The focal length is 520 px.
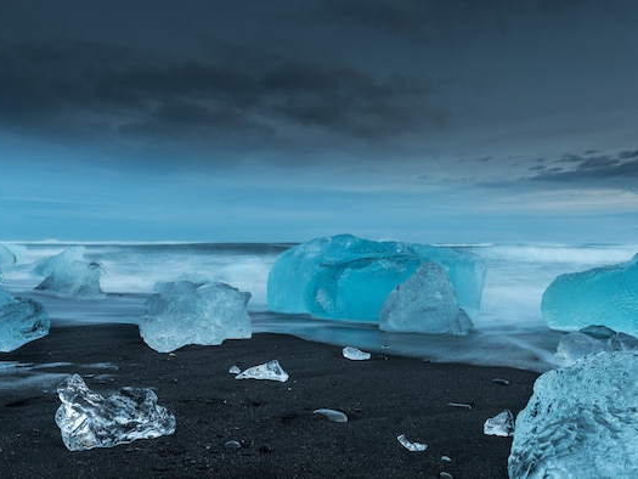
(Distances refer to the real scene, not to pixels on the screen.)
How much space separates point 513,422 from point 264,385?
3.79ft

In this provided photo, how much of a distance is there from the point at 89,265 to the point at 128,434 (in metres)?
6.17

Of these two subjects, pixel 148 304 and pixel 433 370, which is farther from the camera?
pixel 148 304

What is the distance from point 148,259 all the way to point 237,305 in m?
12.2

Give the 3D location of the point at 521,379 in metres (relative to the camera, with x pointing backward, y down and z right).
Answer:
(-2.85, 0.77, 1.11)

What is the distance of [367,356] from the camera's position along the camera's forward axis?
11.0 feet

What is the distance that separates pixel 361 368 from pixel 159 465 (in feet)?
5.13

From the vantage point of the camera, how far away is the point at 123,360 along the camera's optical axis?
317 cm

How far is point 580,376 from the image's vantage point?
1566mm

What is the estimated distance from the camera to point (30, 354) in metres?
3.30

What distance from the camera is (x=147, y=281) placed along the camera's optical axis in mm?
9854

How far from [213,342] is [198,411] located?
5.18 feet

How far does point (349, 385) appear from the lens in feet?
8.59

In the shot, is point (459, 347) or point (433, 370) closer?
point (433, 370)

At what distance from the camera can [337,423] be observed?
203 cm

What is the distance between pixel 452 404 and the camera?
234 centimetres

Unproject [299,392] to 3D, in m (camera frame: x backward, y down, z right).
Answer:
(-2.48, 0.72, -0.09)

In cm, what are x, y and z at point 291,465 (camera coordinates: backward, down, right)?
(-166, 71, -9)

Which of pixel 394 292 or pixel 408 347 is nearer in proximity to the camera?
pixel 408 347

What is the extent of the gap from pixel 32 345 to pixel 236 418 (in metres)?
2.18

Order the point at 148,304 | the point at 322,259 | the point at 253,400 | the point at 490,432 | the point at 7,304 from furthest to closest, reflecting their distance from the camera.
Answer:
the point at 322,259 → the point at 148,304 → the point at 7,304 → the point at 253,400 → the point at 490,432

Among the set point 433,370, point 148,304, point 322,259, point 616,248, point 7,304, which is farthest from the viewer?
point 616,248

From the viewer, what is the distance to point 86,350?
3457mm
